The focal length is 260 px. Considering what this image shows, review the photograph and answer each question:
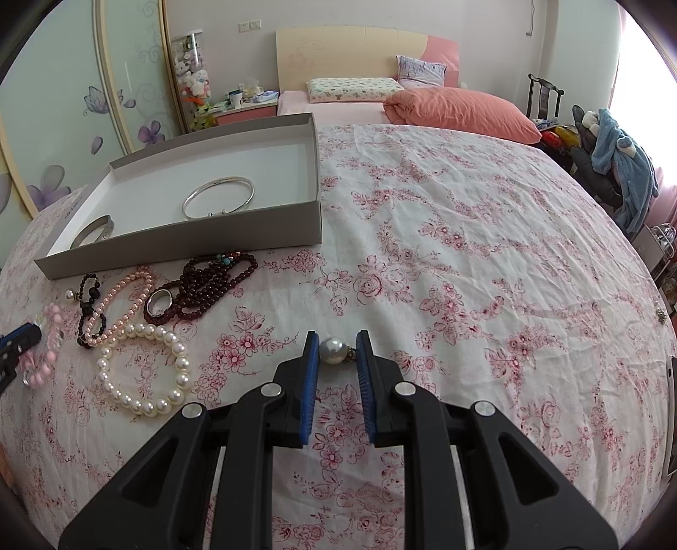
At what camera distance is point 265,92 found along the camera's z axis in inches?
62.05

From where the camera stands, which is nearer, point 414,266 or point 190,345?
point 190,345

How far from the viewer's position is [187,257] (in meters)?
0.17

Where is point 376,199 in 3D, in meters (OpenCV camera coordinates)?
(0.032, -0.063, 0.209)

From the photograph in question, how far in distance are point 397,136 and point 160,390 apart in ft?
1.19

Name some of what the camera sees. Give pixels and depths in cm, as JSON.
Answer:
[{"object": "box", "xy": [190, 241], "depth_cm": 15.4}]

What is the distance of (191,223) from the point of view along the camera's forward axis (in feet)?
0.47

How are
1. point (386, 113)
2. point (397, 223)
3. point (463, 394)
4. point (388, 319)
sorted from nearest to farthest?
point (463, 394) → point (388, 319) → point (397, 223) → point (386, 113)

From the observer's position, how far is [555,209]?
21.8cm

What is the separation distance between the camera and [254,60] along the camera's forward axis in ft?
4.70

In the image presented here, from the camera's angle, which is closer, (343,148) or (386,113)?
(343,148)

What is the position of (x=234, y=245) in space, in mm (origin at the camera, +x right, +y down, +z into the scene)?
(-68, -20, 162)

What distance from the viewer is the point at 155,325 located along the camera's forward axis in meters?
0.13

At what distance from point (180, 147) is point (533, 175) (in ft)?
1.60

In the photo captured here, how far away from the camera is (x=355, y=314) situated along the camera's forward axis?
0.14 m

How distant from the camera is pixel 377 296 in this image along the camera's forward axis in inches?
5.82

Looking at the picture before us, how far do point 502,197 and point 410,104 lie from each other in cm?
93.5

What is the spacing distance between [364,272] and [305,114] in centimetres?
23.4
